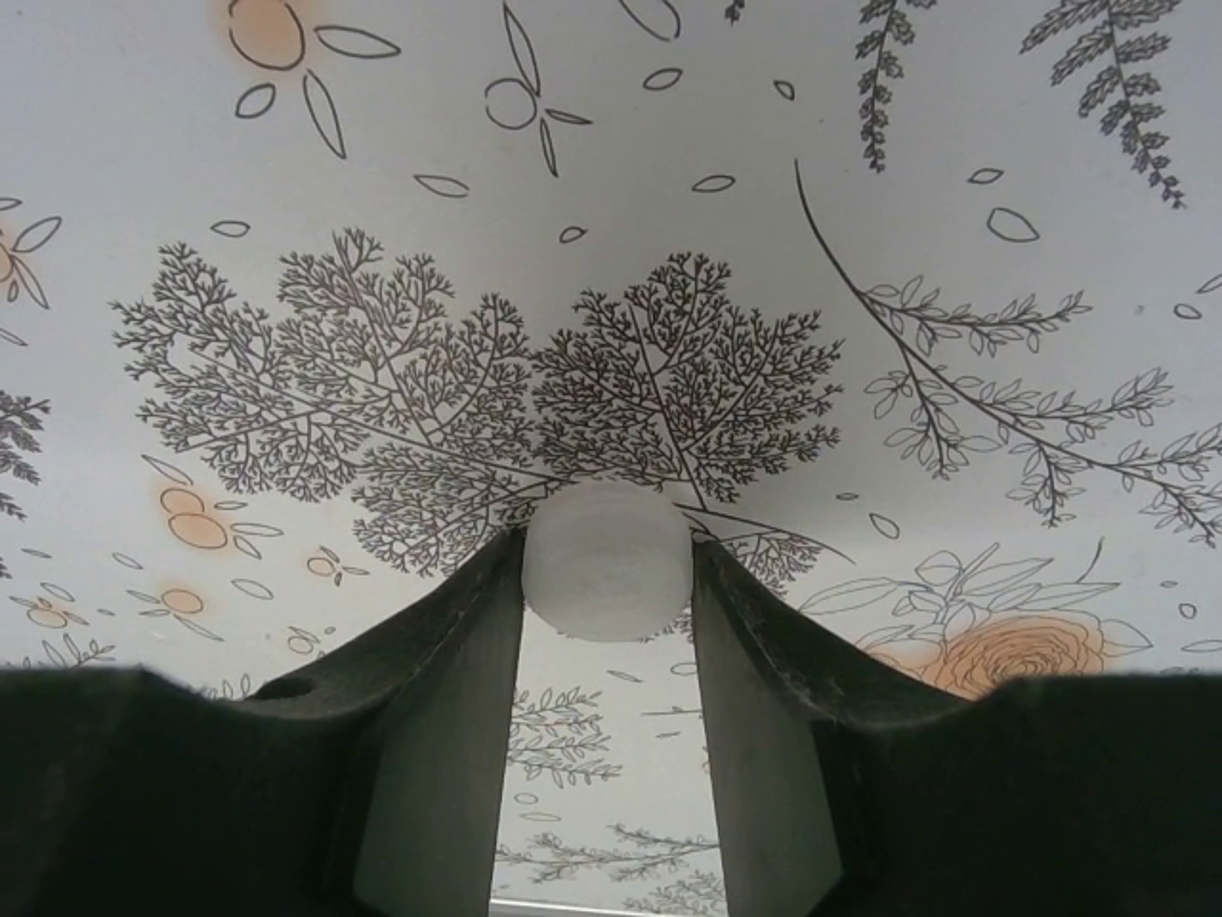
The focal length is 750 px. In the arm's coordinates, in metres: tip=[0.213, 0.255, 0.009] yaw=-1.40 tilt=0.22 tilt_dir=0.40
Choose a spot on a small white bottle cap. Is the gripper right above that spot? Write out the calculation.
Small white bottle cap: at (608, 558)
Spot straight below the gripper: (606, 552)
Offset right in the image ≈ 0.002 m
Offset up in the image ≈ 0.010 m
Image right, in the arm's axes = (cos(yaw), sin(yaw)) = (cos(-1.40), sin(-1.40)) = (0.170, -0.985)
Image up, in the arm's axes = (-sin(yaw), cos(yaw)) = (0.985, 0.170)
Move = offset right × image right + offset up × image up = 0.002 × (0.170, -0.985) + 0.010 × (0.985, 0.170) = (0.010, 0.000) m
Goal = tip + move = (0.213, 0.255) + (0.010, 0.000) = (0.223, 0.255) m
Distance to move = √(0.010² + 0.000²) = 0.010 m
Lined up (within 0.02 m)? 0.010 < 0.02, so yes
